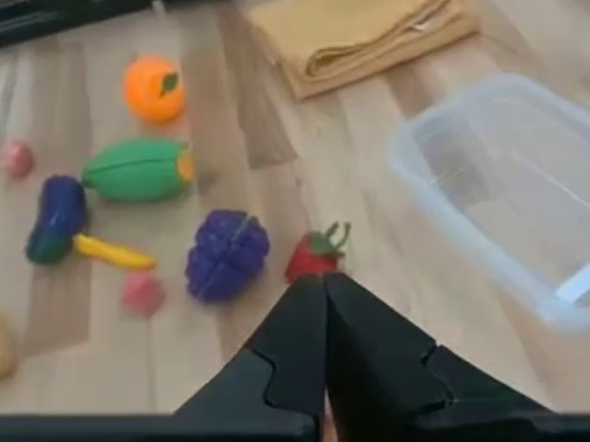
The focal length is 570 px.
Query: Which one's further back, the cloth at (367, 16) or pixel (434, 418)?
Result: cloth at (367, 16)
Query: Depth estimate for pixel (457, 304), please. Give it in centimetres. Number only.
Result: 36.4
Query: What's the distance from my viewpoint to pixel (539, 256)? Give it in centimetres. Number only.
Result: 37.5
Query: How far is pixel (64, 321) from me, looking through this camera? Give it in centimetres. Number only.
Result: 39.3
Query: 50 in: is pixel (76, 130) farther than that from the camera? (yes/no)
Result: No.
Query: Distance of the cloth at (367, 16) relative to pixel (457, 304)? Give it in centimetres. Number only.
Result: 28.0
